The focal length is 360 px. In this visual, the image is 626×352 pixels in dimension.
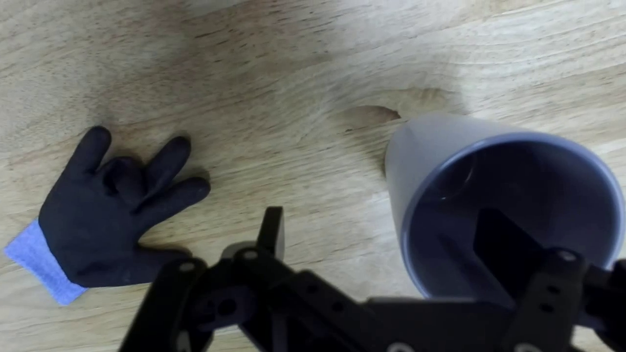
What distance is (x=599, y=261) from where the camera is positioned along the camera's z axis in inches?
5.66

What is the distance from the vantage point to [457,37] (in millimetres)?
238

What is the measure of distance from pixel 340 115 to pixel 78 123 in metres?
0.20

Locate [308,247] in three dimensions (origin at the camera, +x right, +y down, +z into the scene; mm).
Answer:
(-5, 56, 292)

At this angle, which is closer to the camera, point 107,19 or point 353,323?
point 353,323

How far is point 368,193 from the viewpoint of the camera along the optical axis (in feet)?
0.90

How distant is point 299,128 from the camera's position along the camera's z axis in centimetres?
26.4

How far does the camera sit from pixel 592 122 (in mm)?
247

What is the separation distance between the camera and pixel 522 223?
19.2cm

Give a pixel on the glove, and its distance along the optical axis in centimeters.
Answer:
(95, 220), 27.8 centimeters

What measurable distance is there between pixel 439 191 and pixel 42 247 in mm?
328

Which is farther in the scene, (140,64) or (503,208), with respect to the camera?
(140,64)

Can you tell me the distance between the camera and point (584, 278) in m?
0.11

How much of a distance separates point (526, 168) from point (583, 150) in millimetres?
65

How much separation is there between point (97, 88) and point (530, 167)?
0.955 ft

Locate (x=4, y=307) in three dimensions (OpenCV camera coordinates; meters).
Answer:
(-0.287, 0.120, 0.333)

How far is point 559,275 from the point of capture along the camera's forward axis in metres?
0.10

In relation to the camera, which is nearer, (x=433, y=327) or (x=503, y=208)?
(x=433, y=327)
